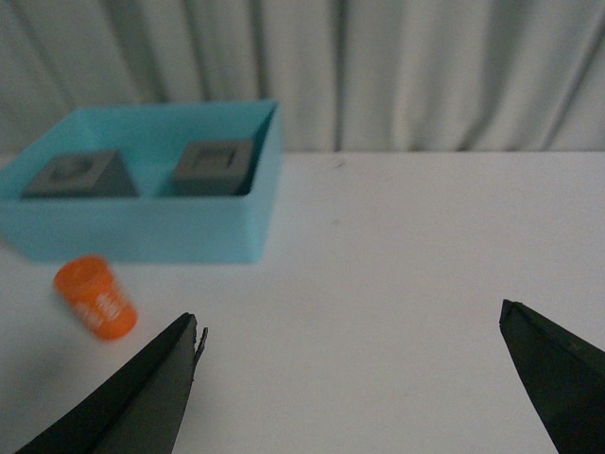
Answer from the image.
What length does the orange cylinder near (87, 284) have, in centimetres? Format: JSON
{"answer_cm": 8.9}
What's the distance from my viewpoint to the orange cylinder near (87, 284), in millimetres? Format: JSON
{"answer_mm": 334}
